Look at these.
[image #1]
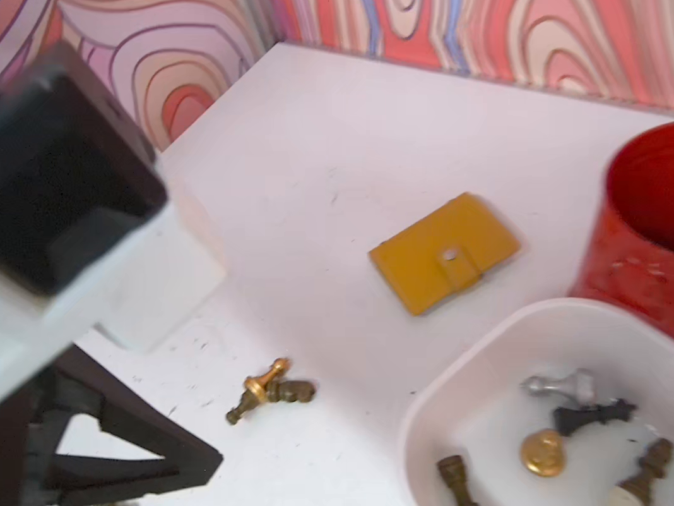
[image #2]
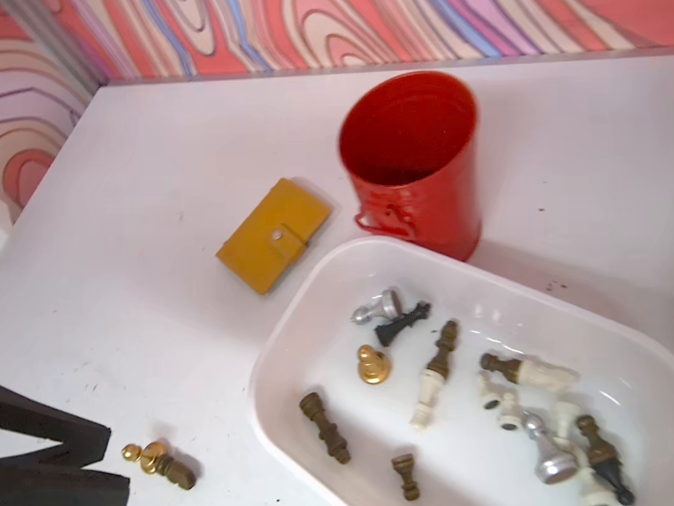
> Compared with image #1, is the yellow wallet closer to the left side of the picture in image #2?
yes
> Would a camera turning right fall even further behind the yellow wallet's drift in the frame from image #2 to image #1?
no
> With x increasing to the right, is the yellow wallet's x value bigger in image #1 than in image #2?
yes
